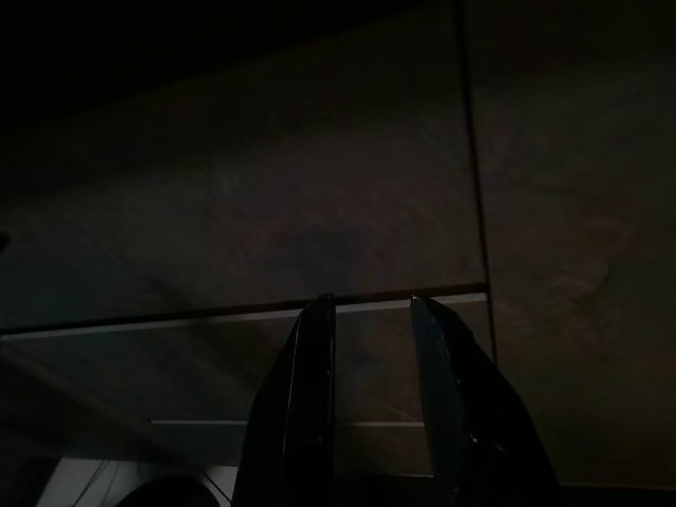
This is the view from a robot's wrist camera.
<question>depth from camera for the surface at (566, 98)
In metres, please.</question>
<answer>0.172m</answer>
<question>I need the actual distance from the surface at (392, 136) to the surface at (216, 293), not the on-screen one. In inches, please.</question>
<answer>7.2in</answer>
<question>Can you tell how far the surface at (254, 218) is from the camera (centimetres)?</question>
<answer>24.9cm</answer>
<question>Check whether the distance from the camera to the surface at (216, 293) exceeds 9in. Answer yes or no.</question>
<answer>yes</answer>
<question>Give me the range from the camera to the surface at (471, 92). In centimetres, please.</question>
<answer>17.7cm</answer>
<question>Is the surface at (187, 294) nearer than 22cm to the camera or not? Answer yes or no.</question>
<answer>no</answer>
